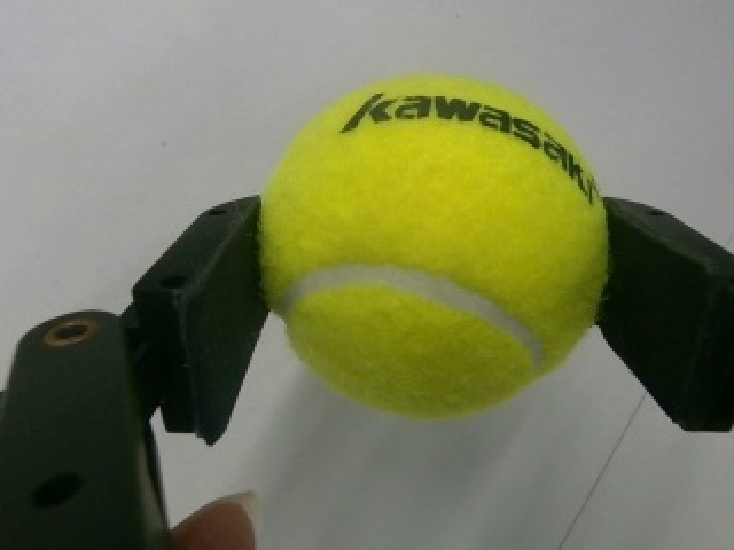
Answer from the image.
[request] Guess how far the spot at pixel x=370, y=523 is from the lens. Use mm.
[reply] 147
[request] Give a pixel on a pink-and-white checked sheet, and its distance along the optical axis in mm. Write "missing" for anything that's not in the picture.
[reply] missing
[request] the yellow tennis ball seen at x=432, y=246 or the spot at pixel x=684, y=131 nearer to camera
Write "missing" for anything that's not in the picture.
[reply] yellow tennis ball seen at x=432, y=246
